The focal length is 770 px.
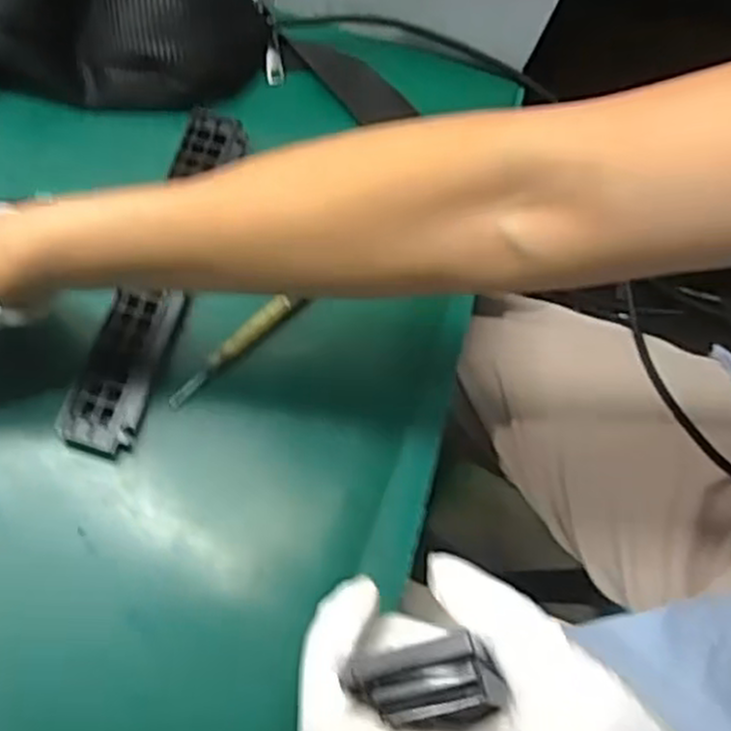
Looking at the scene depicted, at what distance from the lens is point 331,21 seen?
521 millimetres

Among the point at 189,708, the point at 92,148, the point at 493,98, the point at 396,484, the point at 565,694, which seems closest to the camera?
the point at 565,694

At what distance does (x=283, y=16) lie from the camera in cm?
51.9

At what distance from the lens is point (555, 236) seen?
30.2cm

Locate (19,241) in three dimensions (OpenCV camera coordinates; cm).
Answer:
(-15.0, -5.4, 31.1)

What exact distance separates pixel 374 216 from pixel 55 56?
279mm

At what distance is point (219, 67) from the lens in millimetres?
490

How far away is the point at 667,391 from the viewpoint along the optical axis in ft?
1.69

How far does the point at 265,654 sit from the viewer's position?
418 mm

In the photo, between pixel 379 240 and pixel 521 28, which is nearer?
pixel 379 240

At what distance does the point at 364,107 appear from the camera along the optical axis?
537 millimetres

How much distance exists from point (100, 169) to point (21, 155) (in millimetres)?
55

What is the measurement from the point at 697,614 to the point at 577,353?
6.62 inches

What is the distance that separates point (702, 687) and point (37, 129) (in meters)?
0.50

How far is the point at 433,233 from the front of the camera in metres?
0.31

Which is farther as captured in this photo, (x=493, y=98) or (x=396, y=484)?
(x=493, y=98)

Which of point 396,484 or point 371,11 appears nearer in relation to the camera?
point 396,484

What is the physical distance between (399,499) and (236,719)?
0.14 meters

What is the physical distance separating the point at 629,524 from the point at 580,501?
32 mm

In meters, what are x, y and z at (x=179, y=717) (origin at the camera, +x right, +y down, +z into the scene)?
(-0.098, 0.181, 0.391)

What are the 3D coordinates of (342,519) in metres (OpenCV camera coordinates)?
(-0.017, 0.088, 0.454)

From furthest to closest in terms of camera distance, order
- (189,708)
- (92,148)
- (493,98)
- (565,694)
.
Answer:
(493,98) > (92,148) > (189,708) > (565,694)

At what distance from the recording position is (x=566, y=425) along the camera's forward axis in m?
0.54
